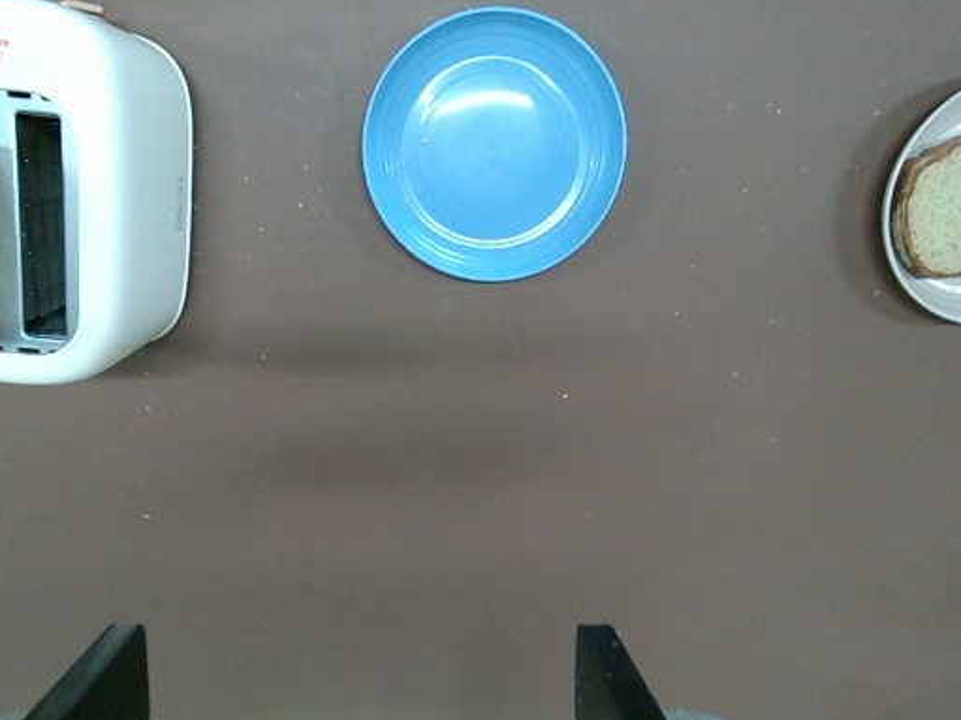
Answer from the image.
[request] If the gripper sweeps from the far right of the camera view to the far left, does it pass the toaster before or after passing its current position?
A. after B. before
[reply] A
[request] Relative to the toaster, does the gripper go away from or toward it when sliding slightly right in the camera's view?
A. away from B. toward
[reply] A
